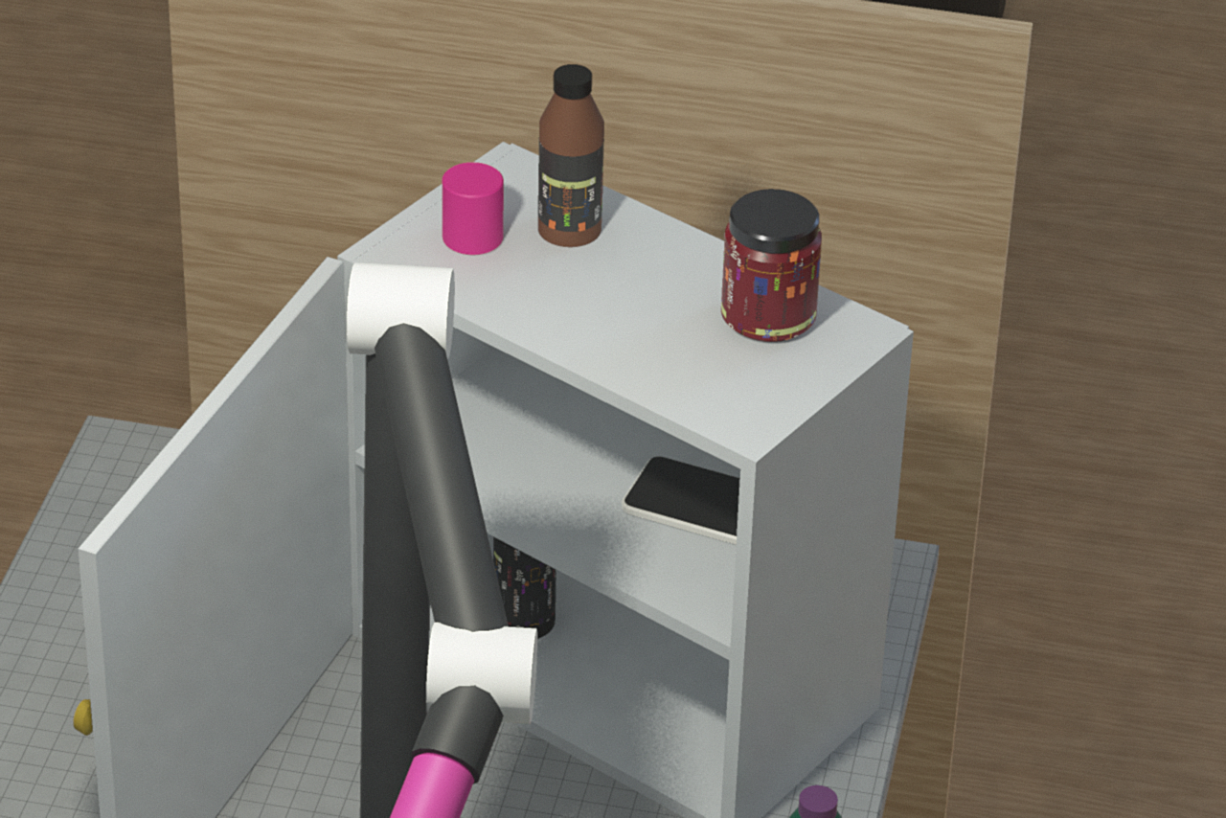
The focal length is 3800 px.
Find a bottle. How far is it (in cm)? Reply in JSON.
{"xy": [571, 161], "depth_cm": 293.5}
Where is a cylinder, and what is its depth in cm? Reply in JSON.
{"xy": [472, 208], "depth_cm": 294.5}
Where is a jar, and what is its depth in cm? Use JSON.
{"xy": [771, 265], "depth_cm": 284.3}
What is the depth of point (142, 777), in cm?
286.8
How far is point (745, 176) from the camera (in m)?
3.52
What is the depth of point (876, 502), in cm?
298.1
